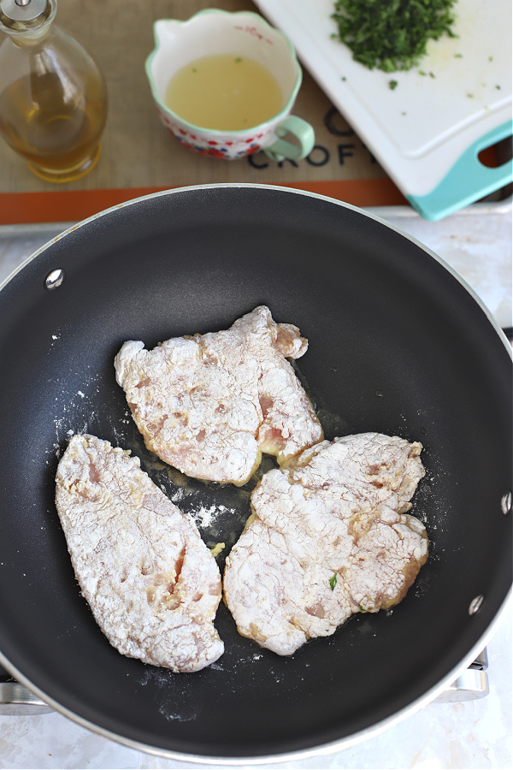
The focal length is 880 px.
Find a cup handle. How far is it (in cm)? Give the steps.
Position in the image: (290, 147)
Endpoints: (271, 159), (309, 123)
Span in the image = √((309 − 271)² + (159 − 123)²) = 52 px
Actual span ≈ 3.3 cm
Distance from the camera = focal length × actual span ÷ span in the image = 880 × 3.3 ÷ 52 = 55.8 cm
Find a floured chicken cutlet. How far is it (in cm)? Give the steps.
Position in the image: (138, 559)
Endpoints: (73, 437), (197, 668)
Span in the image = √((197 − 73)² + (668 − 437)²) = 262 px
Actual span ≈ 14.9 cm
Distance from the camera = focal length × actual span ÷ span in the image = 880 × 14.9 ÷ 262 = 50.0 cm
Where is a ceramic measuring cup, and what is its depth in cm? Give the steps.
Position in the image: (234, 43)
Endpoints: (168, 19), (303, 156)
Span in the image = √((303 − 168)² + (156 − 19)²) = 192 px
Actual span ≈ 12.3 cm
Distance from the camera = focal length × actual span ÷ span in the image = 880 × 12.3 ÷ 192 = 56.4 cm
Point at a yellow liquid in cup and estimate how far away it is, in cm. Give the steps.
Position in the image: (224, 92)
Endpoints: (166, 91), (282, 95)
Span in the image = √((282 − 166)² + (95 − 91)²) = 116 px
Actual span ≈ 7.7 cm
Distance from the camera = focal length × actual span ÷ span in the image = 880 × 7.7 ÷ 116 = 58.4 cm
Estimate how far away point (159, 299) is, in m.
0.543
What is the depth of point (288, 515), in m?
0.506
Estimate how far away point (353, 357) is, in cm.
54.2
